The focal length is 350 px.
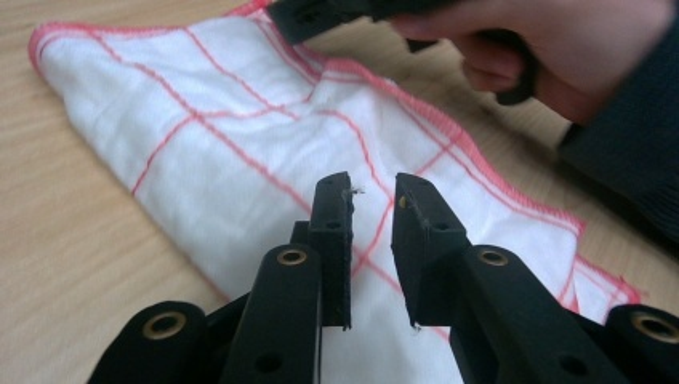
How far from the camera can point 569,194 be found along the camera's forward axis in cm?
20.6

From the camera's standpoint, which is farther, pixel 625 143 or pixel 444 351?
pixel 625 143

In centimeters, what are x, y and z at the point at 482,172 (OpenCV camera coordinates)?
(8.3, -1.2, 20.0)

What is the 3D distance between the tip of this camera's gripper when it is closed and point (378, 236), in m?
0.048

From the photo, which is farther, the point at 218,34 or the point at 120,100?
the point at 218,34

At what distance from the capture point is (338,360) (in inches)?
4.97

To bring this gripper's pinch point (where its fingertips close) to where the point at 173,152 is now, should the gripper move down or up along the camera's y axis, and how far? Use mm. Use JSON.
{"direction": "up", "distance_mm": 25}

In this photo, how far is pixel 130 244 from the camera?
0.135 meters

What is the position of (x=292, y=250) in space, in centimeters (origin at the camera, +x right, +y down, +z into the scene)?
(-1.0, 1.2, 7.4)

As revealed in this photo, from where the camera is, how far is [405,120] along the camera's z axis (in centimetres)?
21.1

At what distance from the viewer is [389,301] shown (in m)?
0.143

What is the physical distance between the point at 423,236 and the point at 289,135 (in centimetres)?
11.0

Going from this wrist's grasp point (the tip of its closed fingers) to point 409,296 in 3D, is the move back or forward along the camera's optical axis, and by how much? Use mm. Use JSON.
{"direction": "back", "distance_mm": 28}

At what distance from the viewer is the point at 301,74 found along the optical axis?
21.1 cm

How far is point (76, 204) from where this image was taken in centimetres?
13.9

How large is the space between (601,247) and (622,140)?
59 millimetres

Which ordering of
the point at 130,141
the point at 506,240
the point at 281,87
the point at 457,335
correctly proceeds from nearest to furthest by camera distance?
1. the point at 457,335
2. the point at 130,141
3. the point at 506,240
4. the point at 281,87

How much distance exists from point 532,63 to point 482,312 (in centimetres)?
16.3

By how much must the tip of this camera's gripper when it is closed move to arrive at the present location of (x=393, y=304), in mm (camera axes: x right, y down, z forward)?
(12, 39, 29)

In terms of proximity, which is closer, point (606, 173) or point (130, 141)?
point (130, 141)

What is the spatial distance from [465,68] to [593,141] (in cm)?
7.5

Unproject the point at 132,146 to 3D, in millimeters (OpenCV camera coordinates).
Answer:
(-93, -21, 154)

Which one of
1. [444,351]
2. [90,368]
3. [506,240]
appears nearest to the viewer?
[90,368]

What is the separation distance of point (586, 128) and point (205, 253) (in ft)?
0.616

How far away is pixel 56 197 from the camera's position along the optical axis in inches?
5.48

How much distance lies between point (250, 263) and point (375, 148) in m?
0.091

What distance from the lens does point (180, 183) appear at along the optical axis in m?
0.148
